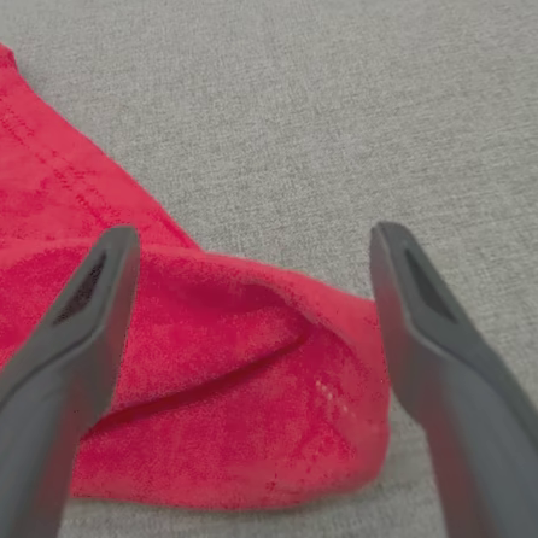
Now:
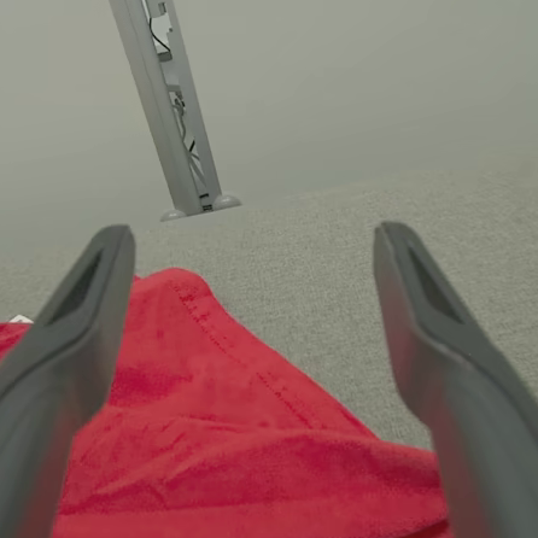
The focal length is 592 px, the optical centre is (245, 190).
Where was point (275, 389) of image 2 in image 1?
[77, 190]
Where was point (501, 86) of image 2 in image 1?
out of view
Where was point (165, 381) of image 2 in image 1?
out of view
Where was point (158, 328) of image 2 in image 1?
out of view
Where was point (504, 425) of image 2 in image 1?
on the gripper
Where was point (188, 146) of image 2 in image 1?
out of view
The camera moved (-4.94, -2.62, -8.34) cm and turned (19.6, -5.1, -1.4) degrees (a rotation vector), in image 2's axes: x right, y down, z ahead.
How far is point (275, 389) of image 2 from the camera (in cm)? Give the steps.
Same point in image 1: (77, 190)
Lens distortion: small
With the camera's turn undone = (77, 190) rotated by (-19.6, 5.1, 1.4) degrees = (122, 395)
Parallax in x = 122 − 275 = -153 px
Pixels from centre = 122 − 245 = -123 px
Depth = (focal length × move right − pixels from centre × move ahead) / parallax = (592 × (-4.94) − (-123) × (-8.34)) / (-153) = (-2924.48 − 1025.82) / (-153) = -3950.3 / (-153) = 25.8 cm
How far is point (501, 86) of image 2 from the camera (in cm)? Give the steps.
Same point in image 1: out of view, so can't triangulate
Depth by eye ≈ 72.5 cm
